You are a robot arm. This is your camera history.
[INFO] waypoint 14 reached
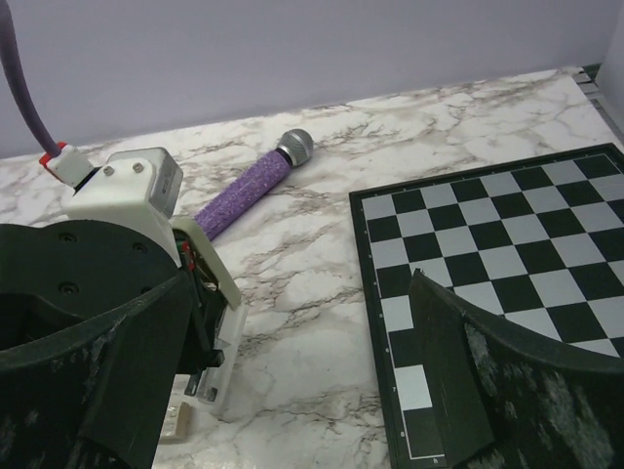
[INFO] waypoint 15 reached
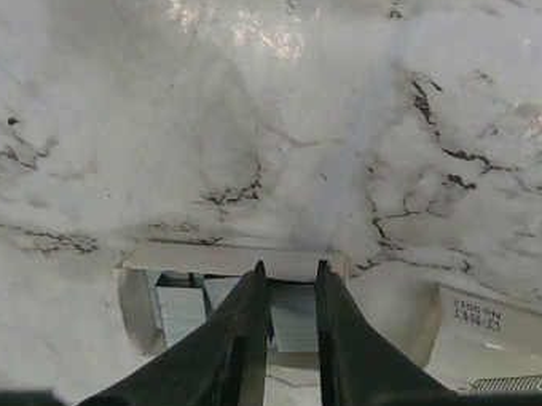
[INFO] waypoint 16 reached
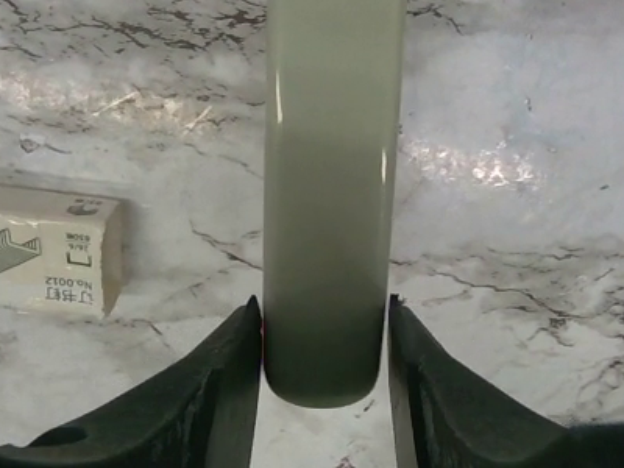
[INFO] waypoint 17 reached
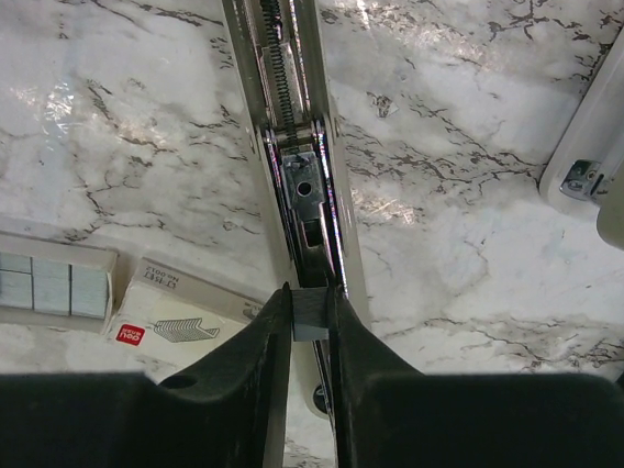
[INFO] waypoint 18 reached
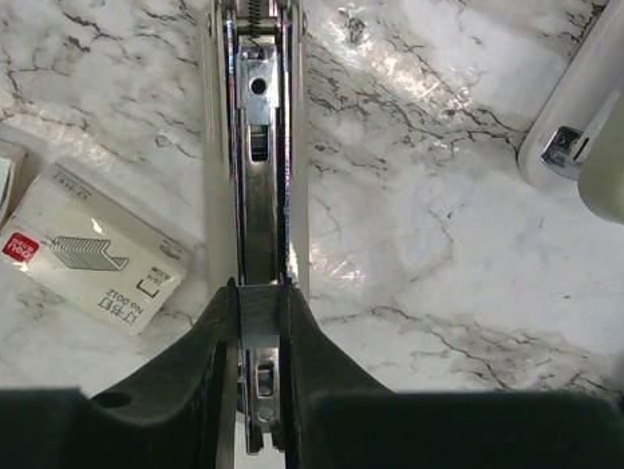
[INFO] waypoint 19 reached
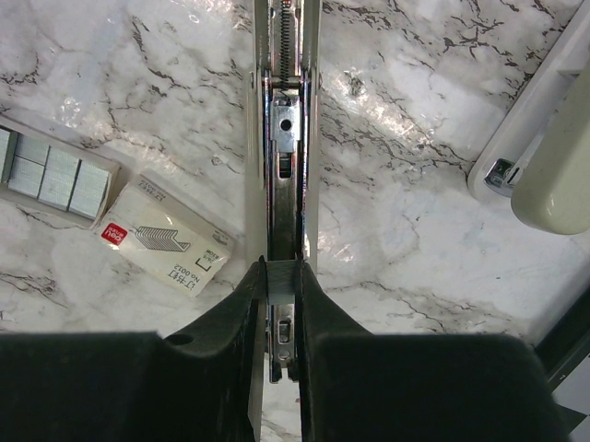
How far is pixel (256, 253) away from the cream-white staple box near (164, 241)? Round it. 2 inches
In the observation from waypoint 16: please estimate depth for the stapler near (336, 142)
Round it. 5 inches
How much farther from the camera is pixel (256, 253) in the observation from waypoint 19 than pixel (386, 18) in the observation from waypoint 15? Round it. 2 inches
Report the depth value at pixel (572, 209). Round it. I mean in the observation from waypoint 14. 16 inches
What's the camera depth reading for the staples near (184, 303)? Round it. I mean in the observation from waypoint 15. 7 inches
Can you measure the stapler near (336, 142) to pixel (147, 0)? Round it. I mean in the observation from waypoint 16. 3 inches
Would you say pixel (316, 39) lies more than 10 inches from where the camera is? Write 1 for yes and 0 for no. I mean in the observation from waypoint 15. 0
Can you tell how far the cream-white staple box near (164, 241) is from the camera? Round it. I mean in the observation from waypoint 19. 6 inches
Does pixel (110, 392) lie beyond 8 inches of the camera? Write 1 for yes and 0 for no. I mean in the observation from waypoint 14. 0
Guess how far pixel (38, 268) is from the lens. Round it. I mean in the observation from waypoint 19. 7 inches
